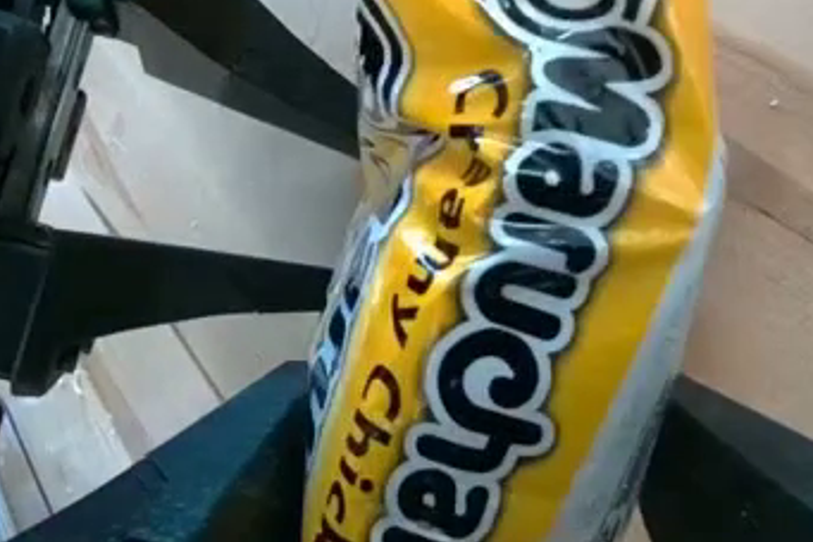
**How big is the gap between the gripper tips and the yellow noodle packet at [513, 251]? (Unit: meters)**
Roughly 0.046 m.

